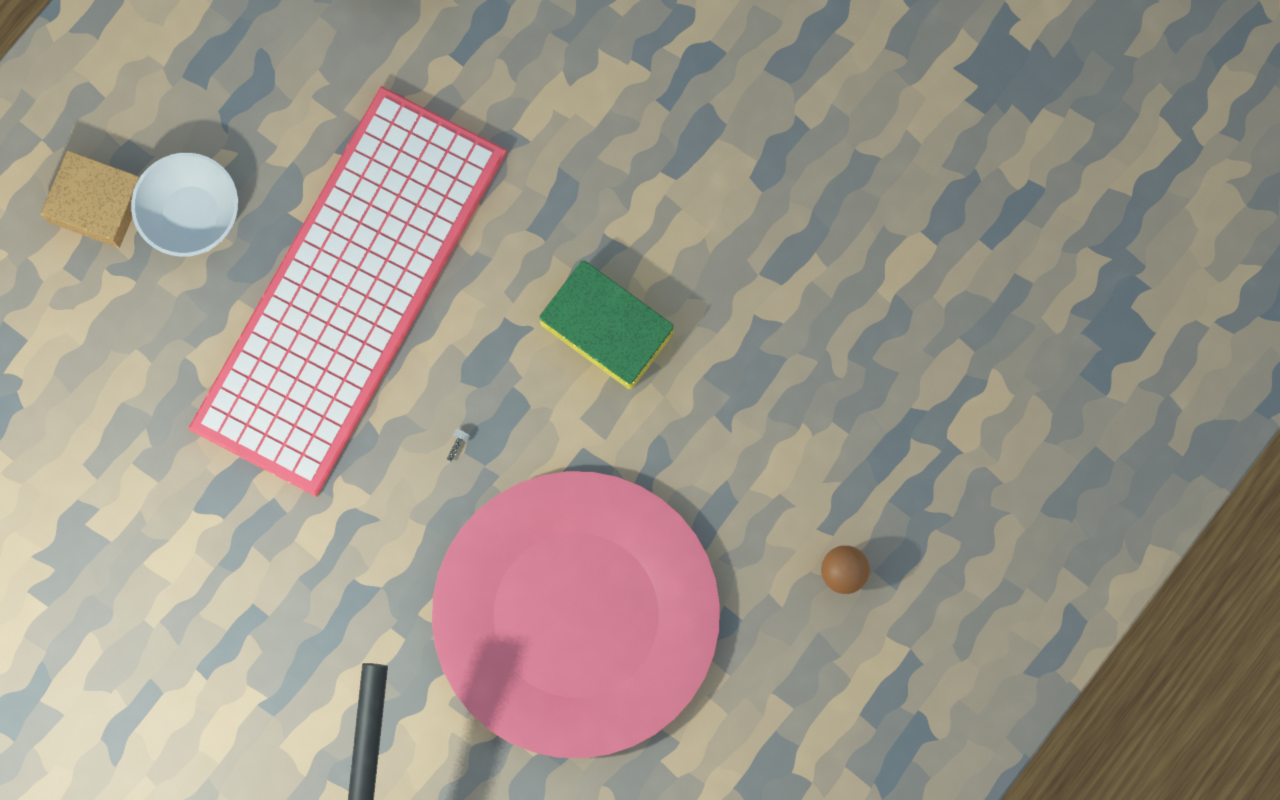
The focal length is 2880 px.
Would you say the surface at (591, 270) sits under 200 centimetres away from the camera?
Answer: No.
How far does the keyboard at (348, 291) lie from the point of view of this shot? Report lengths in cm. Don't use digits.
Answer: Two hundred fifty-eight centimetres.
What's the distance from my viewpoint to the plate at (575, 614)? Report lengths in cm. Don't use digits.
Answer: Two hundred fifty-four centimetres.
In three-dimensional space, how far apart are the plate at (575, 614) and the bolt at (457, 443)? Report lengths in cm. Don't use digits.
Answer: Nineteen centimetres.
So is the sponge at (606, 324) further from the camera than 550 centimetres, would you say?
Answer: No.
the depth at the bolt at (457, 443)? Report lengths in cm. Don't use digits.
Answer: Two hundred fifty-six centimetres.
